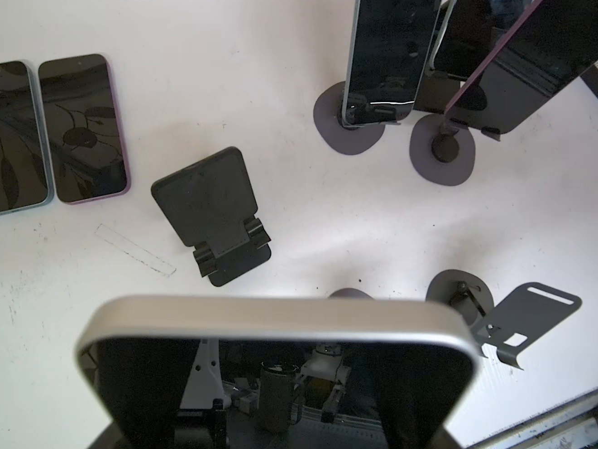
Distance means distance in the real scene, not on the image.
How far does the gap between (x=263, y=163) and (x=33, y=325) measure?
0.277 meters

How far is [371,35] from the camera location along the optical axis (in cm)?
26.0

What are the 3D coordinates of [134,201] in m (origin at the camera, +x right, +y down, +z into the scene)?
(-0.176, -0.023, 0.312)

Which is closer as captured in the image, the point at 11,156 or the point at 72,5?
the point at 11,156

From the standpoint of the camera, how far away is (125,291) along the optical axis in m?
0.295

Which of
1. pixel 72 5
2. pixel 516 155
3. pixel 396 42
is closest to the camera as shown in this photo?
pixel 396 42

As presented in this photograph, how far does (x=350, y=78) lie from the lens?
0.279m

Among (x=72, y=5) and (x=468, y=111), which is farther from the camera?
(x=72, y=5)

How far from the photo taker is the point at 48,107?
1.006 ft

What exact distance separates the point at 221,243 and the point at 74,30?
294 mm

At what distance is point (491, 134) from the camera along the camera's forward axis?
0.328 m

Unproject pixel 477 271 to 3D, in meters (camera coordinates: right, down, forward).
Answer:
(0.205, 0.051, 0.364)

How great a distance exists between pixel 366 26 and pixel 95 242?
31.5 centimetres

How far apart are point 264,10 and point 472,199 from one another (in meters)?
0.329

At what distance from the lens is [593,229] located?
1.308 feet

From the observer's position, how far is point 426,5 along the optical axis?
0.839 feet

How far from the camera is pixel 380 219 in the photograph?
35.4 cm

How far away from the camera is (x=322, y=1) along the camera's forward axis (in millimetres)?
391

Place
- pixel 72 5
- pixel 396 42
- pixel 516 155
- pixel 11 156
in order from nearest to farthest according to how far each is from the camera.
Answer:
1. pixel 396 42
2. pixel 11 156
3. pixel 72 5
4. pixel 516 155

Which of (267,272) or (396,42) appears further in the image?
(267,272)

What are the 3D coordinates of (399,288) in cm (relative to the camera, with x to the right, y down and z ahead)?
(11.1, 6.7, 34.4)

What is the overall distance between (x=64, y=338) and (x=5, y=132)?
0.208 metres

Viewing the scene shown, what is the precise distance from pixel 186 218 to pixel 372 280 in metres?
0.211
